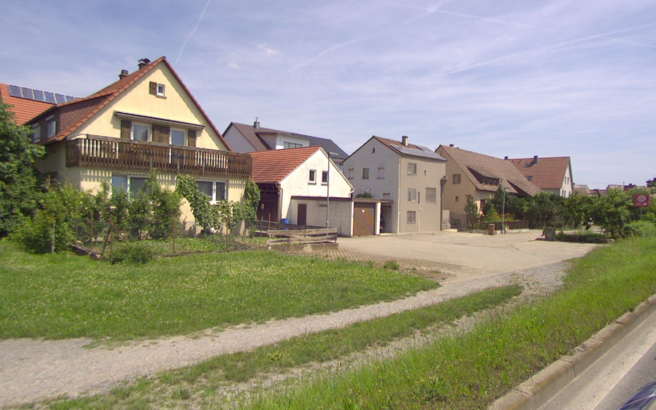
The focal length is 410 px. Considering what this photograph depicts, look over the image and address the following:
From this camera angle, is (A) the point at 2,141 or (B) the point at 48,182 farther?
(B) the point at 48,182

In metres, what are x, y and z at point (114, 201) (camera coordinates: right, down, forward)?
(-8.82, -0.13, 16.36)

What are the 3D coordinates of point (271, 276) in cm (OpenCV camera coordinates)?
(-133, 161, 953)

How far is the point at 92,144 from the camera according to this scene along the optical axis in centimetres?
1918

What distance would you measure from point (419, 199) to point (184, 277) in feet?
124

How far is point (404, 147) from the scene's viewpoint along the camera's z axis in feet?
149

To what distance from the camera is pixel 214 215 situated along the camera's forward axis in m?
20.7

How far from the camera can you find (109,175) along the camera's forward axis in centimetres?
1799

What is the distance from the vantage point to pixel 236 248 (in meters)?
14.6

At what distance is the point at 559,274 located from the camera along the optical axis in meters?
12.9

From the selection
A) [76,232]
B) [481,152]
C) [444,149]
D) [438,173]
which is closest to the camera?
[76,232]

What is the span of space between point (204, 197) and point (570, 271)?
15.7 meters

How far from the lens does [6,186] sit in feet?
54.5

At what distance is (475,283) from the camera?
10945mm

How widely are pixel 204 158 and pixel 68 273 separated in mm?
15451

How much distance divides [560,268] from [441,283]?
253 inches

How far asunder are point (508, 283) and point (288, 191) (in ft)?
70.2

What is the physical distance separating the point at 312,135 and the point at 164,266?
4602 centimetres

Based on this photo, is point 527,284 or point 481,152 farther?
point 481,152

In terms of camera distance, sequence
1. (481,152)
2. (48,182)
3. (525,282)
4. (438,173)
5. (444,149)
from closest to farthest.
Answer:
(525,282) → (48,182) → (438,173) → (444,149) → (481,152)

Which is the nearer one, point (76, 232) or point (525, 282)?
point (525, 282)

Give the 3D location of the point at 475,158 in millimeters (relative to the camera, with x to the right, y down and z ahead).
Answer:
(21761, -6598, 62242)

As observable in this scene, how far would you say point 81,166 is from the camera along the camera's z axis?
17.1 meters
